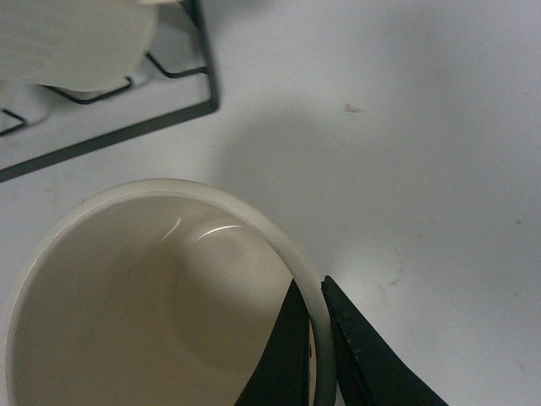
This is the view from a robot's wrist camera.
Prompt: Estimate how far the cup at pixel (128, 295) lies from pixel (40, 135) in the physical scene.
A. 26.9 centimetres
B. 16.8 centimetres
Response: B. 16.8 centimetres

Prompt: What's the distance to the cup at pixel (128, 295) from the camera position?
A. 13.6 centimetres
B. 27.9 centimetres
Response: A. 13.6 centimetres

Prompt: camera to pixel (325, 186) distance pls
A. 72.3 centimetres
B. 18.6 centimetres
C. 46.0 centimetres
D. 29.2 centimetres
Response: B. 18.6 centimetres

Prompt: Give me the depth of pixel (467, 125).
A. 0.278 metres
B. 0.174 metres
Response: B. 0.174 metres

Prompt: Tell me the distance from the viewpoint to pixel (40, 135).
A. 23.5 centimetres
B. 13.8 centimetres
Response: A. 23.5 centimetres

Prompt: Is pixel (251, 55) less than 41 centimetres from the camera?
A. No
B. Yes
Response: B. Yes

